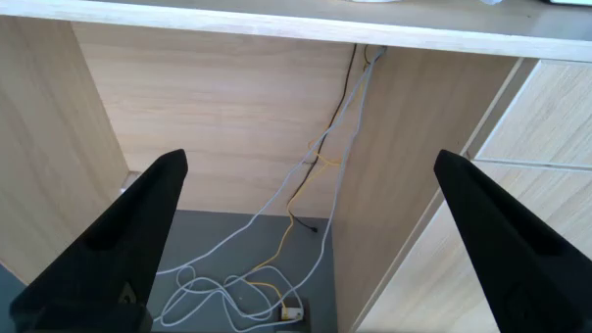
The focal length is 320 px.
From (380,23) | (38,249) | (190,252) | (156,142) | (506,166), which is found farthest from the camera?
(190,252)

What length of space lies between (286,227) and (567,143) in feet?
3.24

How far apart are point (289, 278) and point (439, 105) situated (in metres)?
0.84

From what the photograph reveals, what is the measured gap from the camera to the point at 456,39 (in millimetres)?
270

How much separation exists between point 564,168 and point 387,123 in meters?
0.34

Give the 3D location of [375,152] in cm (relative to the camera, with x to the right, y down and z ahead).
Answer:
(18.5, -3.2, 76.4)

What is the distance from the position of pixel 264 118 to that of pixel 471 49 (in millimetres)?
732

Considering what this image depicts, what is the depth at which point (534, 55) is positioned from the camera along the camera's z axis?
11.05 inches

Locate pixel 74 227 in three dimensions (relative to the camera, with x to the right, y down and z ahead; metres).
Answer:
(-0.584, 0.162, 0.856)

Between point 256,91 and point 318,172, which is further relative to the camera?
point 318,172

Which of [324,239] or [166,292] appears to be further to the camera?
[324,239]

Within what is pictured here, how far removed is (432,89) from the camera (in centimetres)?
50.2

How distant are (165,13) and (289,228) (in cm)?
106.1

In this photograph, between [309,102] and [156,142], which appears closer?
[309,102]

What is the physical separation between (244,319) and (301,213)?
1.406 ft

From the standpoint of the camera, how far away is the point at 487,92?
1.182 feet

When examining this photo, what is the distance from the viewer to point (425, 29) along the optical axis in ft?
0.87

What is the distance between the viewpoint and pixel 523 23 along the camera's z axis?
29.9 cm

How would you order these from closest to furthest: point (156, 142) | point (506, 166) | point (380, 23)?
point (380, 23), point (506, 166), point (156, 142)

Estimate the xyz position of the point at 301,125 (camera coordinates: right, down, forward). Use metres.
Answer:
(0.017, -0.119, 0.980)

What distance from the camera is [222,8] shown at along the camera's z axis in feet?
0.87

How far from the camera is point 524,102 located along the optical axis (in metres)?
0.32

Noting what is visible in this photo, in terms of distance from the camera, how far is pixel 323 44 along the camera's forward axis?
0.81m
